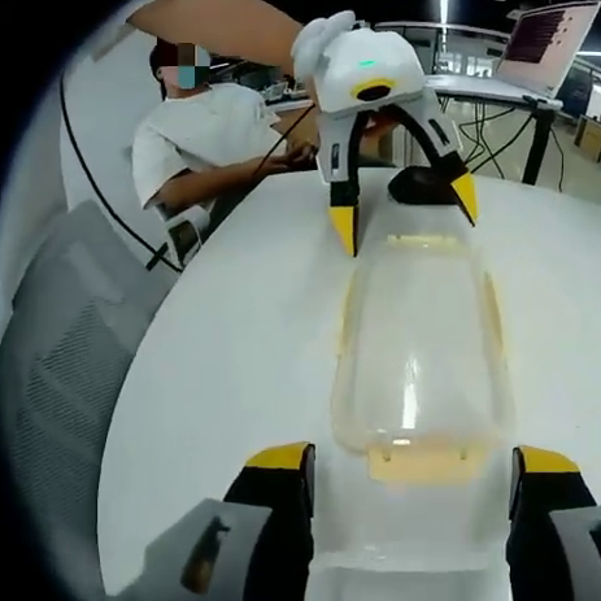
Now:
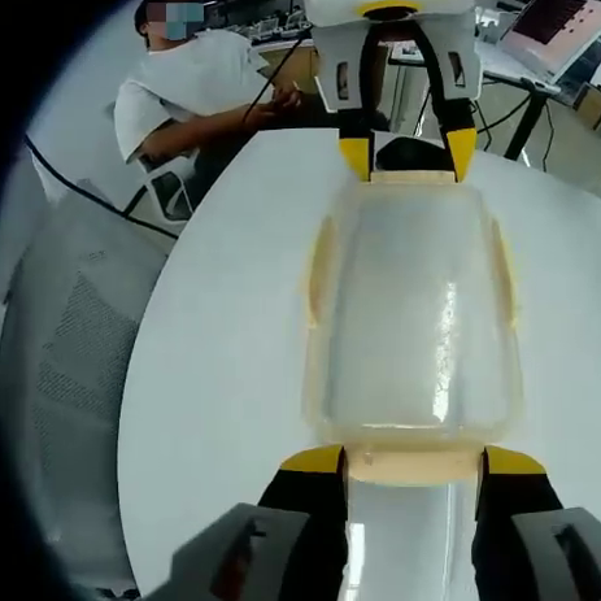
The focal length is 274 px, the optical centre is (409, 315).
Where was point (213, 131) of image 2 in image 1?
[228, 182]
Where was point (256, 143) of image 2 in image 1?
[261, 189]
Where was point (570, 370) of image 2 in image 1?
out of view
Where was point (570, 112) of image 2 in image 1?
[574, 148]
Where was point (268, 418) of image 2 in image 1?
hidden
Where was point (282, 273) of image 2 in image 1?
[281, 308]
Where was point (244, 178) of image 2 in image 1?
[250, 219]
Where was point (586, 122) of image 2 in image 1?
[590, 156]
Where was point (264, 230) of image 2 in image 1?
[265, 266]
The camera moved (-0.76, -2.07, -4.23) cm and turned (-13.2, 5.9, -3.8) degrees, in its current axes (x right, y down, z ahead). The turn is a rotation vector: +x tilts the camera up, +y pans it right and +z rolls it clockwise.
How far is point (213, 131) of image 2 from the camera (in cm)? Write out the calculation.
In image 1: (228, 182)
Lens distortion: too large to triangulate
Estimated depth ≈ 41.8 cm
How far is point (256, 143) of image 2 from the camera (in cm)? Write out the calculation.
In image 1: (261, 189)
Lens distortion: too large to triangulate
Estimated depth ≈ 32.0 cm
